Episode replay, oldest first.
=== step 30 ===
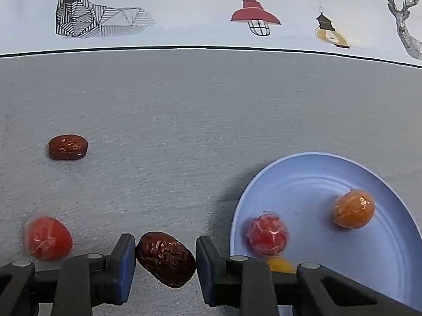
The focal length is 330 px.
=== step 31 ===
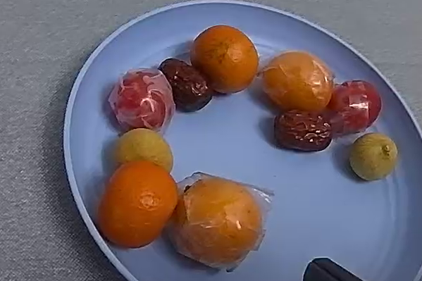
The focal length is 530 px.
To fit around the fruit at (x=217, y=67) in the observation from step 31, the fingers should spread 3.4 cm.
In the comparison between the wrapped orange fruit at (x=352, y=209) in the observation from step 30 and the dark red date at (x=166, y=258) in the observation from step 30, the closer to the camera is the dark red date.
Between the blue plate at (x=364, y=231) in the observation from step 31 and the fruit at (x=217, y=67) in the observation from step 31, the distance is 12.0 cm.
